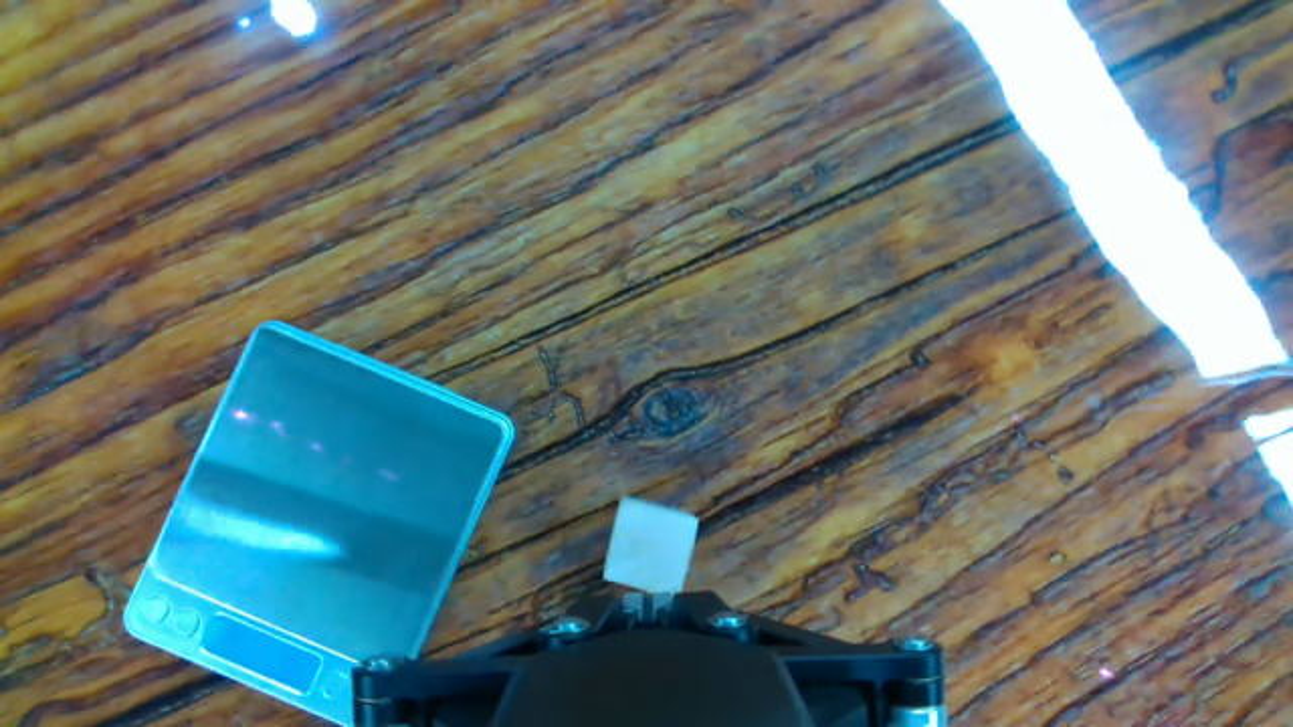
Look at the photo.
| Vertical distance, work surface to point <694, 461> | 0.0 centimeters |
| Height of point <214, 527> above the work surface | 1.8 centimeters |
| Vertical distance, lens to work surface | 33.8 centimeters |
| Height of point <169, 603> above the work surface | 1.8 centimeters |
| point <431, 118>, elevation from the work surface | 0.0 centimeters |
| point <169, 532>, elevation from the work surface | 1.8 centimeters |
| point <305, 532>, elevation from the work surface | 1.6 centimeters |
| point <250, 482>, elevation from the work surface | 1.7 centimeters |
